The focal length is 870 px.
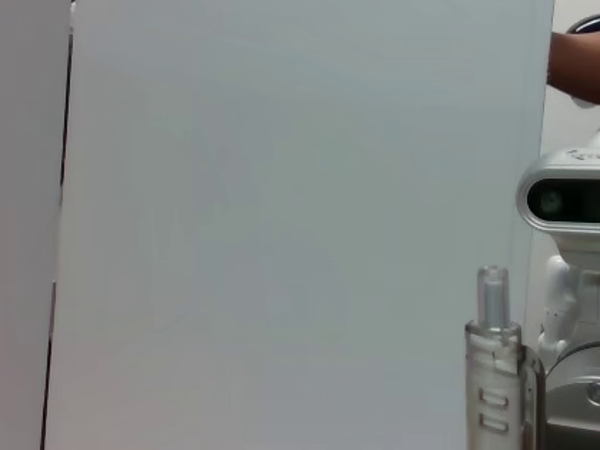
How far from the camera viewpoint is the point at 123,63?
2.428 feet

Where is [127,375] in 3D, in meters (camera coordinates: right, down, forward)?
(-0.152, 0.132, 0.775)

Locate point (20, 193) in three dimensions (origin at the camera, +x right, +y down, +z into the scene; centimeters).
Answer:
(-22.3, -2.5, 69.3)

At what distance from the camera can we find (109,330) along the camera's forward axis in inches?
30.38

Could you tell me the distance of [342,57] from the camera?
72.0 centimetres

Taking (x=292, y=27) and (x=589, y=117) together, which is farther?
(x=589, y=117)

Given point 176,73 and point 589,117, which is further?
point 589,117

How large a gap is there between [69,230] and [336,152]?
0.24 meters

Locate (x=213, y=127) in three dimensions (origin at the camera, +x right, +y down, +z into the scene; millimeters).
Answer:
(-74, -83, 739)

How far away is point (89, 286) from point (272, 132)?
21.3 centimetres

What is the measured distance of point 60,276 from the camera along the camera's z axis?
2.528ft

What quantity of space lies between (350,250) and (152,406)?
225 millimetres

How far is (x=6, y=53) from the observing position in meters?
0.64

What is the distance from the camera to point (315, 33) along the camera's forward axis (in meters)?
0.72

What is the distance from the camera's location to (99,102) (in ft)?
2.45

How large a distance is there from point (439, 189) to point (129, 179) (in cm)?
26.5

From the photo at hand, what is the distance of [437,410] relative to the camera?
745 millimetres

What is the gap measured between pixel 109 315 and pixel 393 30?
1.141 ft

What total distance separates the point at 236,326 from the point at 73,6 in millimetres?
309

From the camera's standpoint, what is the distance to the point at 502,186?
71.7 centimetres

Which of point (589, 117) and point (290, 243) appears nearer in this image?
point (290, 243)
